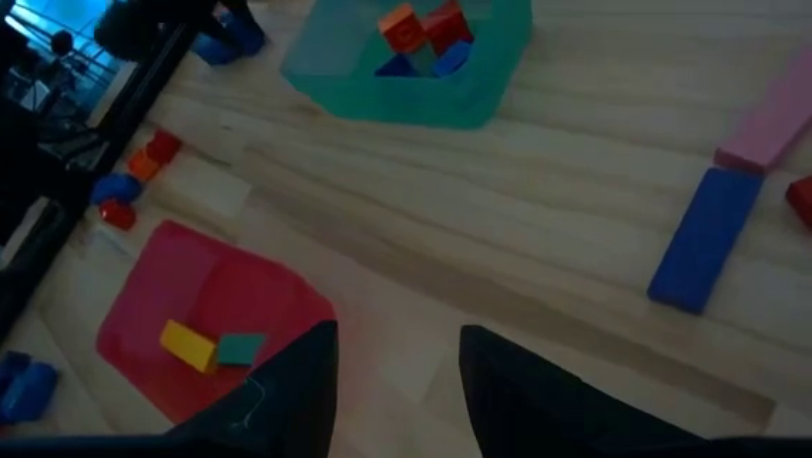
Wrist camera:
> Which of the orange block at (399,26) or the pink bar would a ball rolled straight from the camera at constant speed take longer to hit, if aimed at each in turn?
The orange block.
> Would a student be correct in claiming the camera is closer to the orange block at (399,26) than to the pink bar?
No.
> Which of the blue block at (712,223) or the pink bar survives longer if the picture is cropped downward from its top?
The blue block.
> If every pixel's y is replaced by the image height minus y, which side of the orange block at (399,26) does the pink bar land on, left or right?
Right.
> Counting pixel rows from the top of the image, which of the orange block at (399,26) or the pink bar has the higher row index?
The pink bar.
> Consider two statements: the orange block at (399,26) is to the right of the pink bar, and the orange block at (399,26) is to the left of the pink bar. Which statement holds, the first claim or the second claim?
The second claim.
